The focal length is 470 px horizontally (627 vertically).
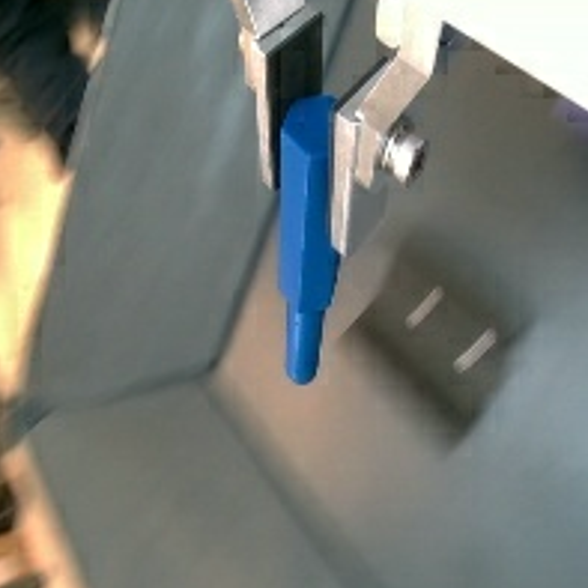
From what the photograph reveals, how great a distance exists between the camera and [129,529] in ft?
1.589

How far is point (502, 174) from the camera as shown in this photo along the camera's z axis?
14.87 inches

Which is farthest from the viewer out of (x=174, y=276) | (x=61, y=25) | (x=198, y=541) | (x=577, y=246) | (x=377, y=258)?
(x=61, y=25)

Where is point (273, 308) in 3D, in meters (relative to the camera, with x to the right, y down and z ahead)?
(-0.023, 0.012, 0.518)

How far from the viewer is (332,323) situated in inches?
18.54

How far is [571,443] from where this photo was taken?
13.53 inches

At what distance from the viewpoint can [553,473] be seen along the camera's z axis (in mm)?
350

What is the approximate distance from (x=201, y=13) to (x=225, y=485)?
1.200ft

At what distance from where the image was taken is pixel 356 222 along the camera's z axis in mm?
128

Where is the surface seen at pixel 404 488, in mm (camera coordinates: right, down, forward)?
(100, 132, 421)

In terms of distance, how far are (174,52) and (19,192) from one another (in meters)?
2.637

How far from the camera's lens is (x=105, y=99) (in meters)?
0.480

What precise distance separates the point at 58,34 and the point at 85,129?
1.168 ft

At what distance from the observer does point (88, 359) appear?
0.554 metres

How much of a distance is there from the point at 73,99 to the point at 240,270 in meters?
0.388

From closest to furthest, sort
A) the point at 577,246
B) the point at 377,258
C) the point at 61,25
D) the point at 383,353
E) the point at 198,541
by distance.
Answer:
the point at 577,246
the point at 383,353
the point at 377,258
the point at 198,541
the point at 61,25

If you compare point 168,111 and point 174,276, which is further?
point 174,276

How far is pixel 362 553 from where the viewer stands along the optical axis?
0.443 meters

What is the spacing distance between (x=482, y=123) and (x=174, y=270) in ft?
1.103

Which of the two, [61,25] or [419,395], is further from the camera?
[61,25]

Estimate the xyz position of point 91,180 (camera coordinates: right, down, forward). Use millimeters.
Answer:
(-219, -92, 501)

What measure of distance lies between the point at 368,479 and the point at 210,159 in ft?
0.964

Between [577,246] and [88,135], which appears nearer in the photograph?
[577,246]
